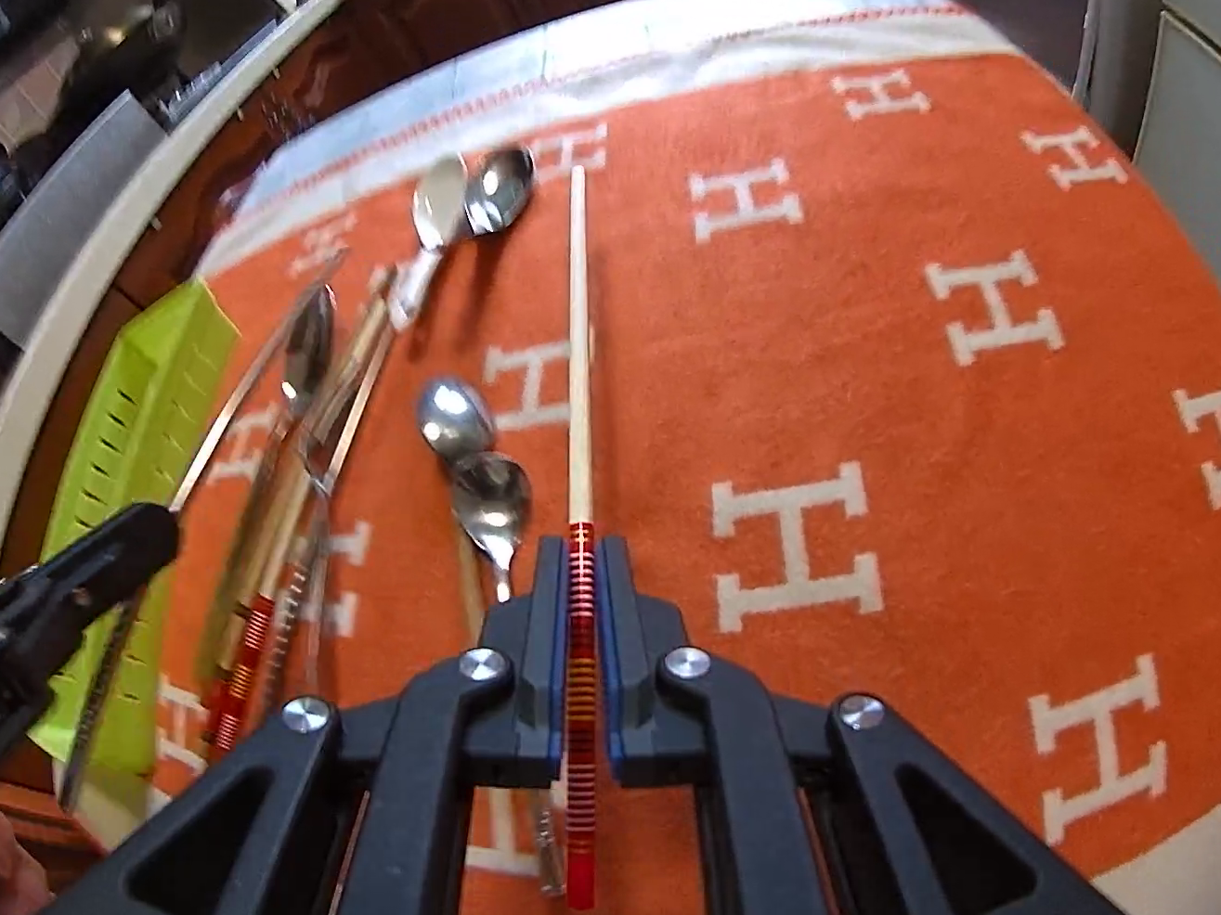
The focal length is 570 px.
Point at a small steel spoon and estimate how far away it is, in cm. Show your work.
Pixel: (492, 491)
Edges: (470, 537), (530, 508)
Apparent size = sqrt((530 - 470)**2 + (537 - 508)**2) = 67 px
Actual size ~ 2.2 cm
Distance = focal length * actual size / apparent size = 570 * 2.2 / 67 = 18.7 cm
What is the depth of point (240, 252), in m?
0.401
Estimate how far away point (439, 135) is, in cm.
36.1
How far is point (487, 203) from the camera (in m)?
0.273
